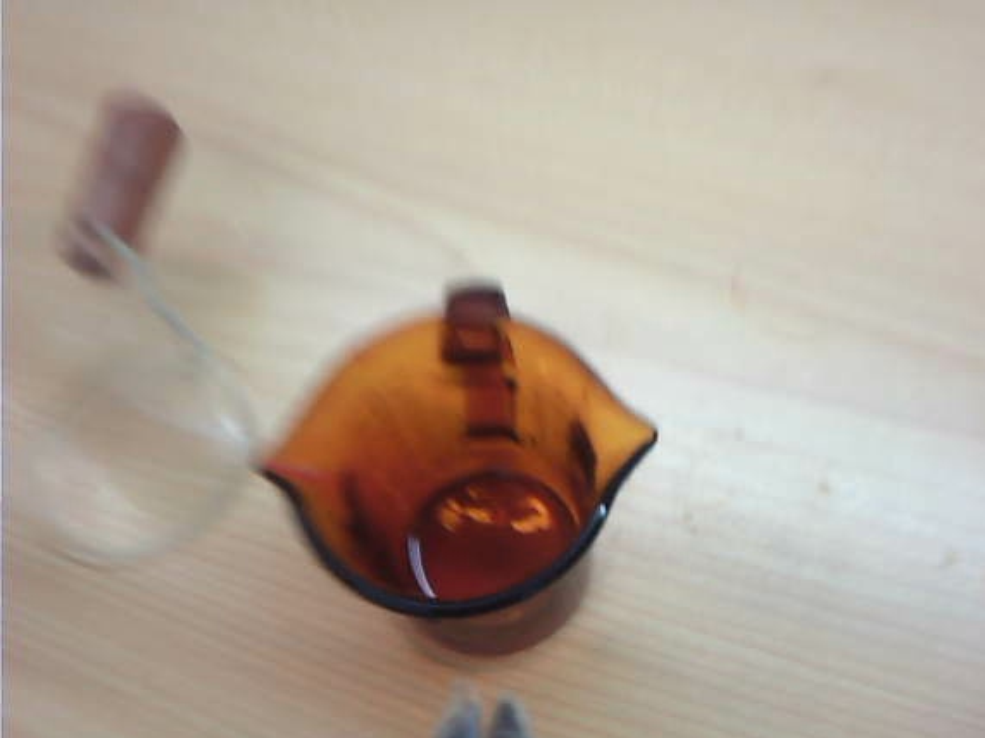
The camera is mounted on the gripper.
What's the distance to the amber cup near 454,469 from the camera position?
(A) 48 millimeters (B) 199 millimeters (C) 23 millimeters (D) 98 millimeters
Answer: B
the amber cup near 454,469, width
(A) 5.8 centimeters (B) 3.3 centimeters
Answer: A
